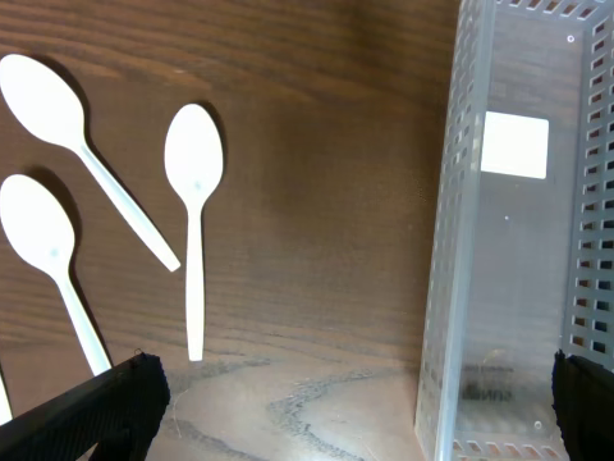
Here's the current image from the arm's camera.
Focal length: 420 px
would 0.1 m of forward travel leave the gripper short of the white spoon located at (193, 155) yep
hmm, the white spoon located at (193, 155)... left of my hand or right? left
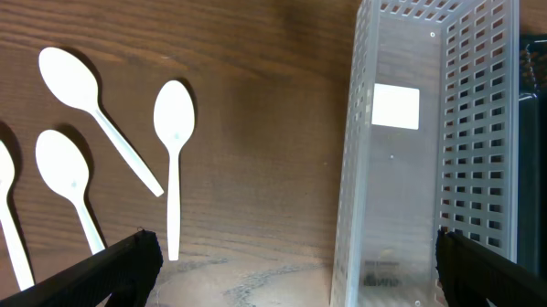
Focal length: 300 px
would 0.1 m of forward travel leave the gripper short of the white spoon located at (61, 164) yep
hmm, the white spoon located at (61, 164)... left of my hand or right? left
